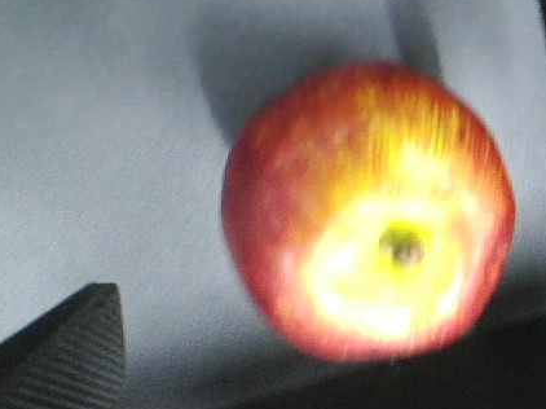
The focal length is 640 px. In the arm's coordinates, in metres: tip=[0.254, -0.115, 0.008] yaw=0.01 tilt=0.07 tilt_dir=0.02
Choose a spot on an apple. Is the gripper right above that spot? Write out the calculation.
Apple: at (369, 202)
Where the gripper would land: (347, 271)
Error right in the image ≈ 0.004 m
Error up in the image ≈ 0.015 m
Image right, in the arm's axes = (cos(yaw), sin(yaw)) = (cos(0.01), sin(0.01)) = (1.000, 0.010)
Image up, in the arm's axes = (-sin(yaw), cos(yaw)) = (-0.010, 1.000)
Move = error right * image right + error up * image up = 0.004 * (1.000, 0.010) + 0.015 * (-0.010, 1.000) = (0.004, 0.015) m
New position = tip + move = (0.254, -0.115) + (0.004, 0.015) = (0.258, -0.100) m
Distance to move = sqrt(0.004^2 + 0.015^2) = 0.016 m
Lined up (within 0.02 m)? 0.016 < 0.02, so yes
